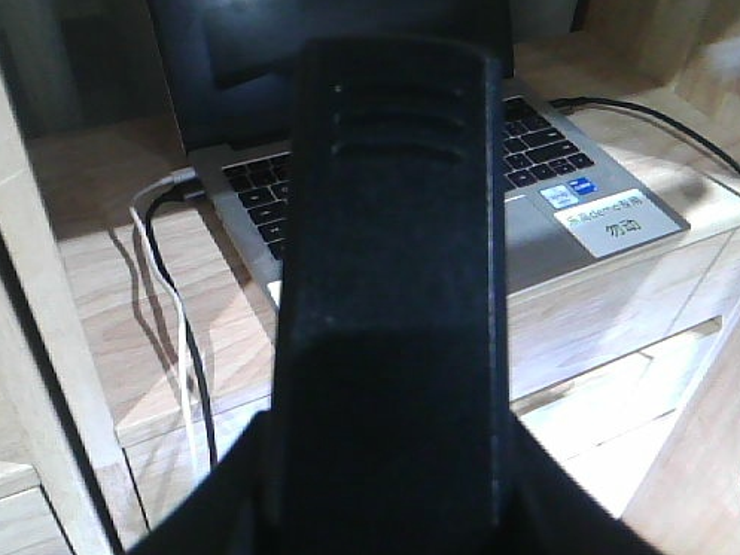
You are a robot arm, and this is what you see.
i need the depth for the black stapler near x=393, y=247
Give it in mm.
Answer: 98 millimeters
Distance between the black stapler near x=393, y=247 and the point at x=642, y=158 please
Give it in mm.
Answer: 568 millimeters
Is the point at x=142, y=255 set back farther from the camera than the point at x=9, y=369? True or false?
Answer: true
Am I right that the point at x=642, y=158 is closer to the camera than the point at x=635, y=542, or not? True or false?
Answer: false
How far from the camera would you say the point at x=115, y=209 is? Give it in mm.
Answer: 531 millimeters
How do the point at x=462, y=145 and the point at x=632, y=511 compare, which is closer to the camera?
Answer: the point at x=462, y=145
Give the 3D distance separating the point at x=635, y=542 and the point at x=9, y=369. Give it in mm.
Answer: 314 millimeters
